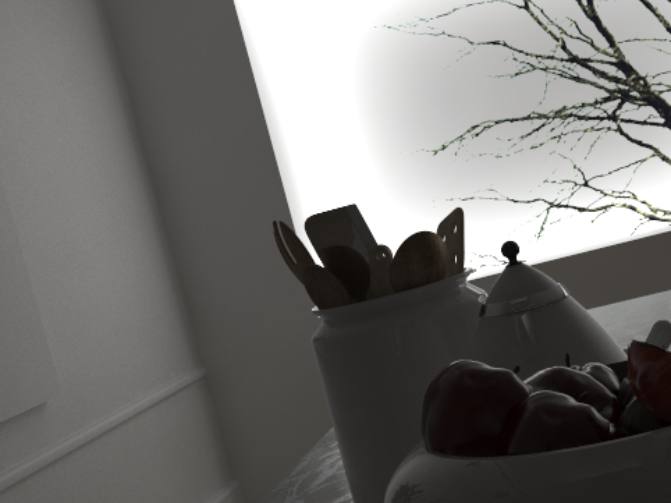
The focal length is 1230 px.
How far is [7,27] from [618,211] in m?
2.19

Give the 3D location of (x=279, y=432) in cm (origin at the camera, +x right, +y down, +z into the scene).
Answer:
(-20, 64, 434)

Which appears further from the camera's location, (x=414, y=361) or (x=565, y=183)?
(x=565, y=183)

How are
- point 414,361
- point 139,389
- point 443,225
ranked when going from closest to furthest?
point 414,361 < point 443,225 < point 139,389

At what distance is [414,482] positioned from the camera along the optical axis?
24.9 inches

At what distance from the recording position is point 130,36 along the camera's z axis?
4.34 m

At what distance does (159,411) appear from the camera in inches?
154

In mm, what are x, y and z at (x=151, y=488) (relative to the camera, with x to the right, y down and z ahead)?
(-555, 713, 3712)

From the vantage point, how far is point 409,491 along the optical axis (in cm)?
63

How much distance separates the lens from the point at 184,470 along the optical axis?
157 inches

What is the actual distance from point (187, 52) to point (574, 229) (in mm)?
1513

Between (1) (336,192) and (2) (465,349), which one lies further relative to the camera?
(1) (336,192)

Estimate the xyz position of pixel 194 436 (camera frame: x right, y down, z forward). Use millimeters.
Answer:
(-474, 622, 4138)

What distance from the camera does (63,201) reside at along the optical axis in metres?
3.64

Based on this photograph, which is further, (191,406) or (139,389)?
(191,406)

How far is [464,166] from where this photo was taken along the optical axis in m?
4.53

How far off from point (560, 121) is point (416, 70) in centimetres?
56

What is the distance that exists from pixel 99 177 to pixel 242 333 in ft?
2.58

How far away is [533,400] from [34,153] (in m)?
3.09

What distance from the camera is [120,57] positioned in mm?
4350

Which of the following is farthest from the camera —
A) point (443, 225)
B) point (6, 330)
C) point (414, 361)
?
point (6, 330)

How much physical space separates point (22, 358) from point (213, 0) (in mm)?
1660

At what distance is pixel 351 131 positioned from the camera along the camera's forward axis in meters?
4.61
